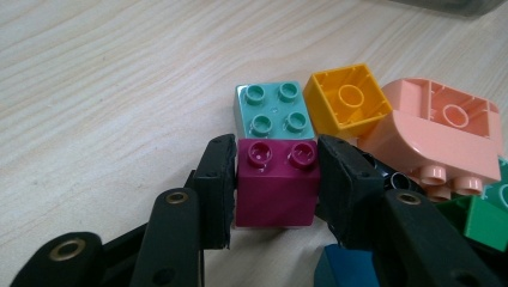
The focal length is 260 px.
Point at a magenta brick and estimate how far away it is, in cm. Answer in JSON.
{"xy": [276, 182], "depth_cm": 8.4}
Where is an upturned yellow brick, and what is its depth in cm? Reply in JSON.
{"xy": [346, 101], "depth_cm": 13.0}
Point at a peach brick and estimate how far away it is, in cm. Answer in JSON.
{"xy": [440, 135], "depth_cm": 11.0}
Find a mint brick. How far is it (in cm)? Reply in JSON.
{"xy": [273, 110], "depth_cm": 11.9}
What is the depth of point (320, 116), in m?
0.126
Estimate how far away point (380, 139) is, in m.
0.119
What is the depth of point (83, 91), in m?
0.133
